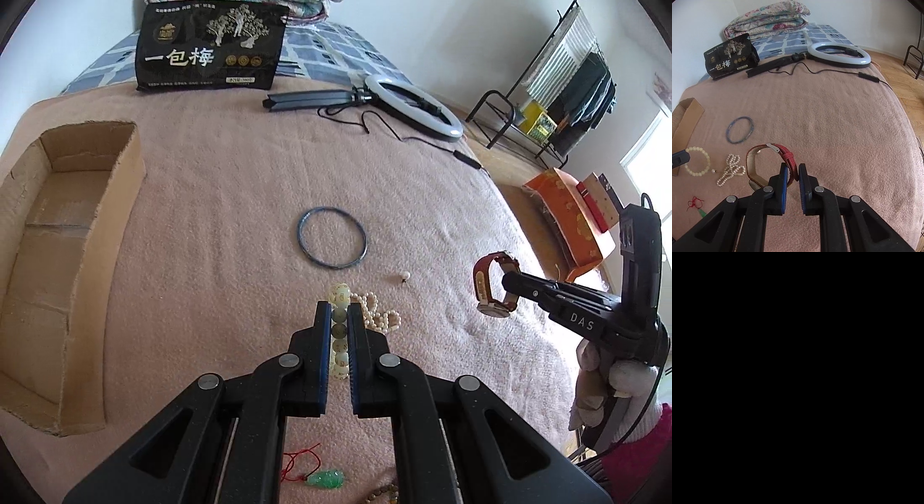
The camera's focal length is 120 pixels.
Prompt: depth check: the surface at 887,114 vs the wristwatch seen at 788,153, which is farther
Response: The surface at 887,114

Prompt: Please tell me the depth of the surface at 729,78 as seen from the camera. Roughly is fine.
Response: Approx. 404 mm

Prompt: Estimate the camera's range to the surface at 880,116. Roughly is fine.
Response: Approx. 217 mm

Prompt: What's the range from the camera to the surface at 862,161? Roughly is fine.
Response: Approx. 174 mm

Prompt: The surface at 835,227 is how far from the camera? Roughly is fine.
Response: Approx. 40 mm

Prompt: Next, the distance between the wristwatch seen at 788,153 and the surface at 835,227. Roughly is fine.
Response: Approx. 85 mm

Prompt: Checking: how far is the surface at 880,116 from the surface at 862,161? Roughly is fine.
Response: Approx. 119 mm

Prompt: I'm wondering how far the surface at 696,119 is from the surface at 887,114. Roughly is fine.
Response: Approx. 538 mm

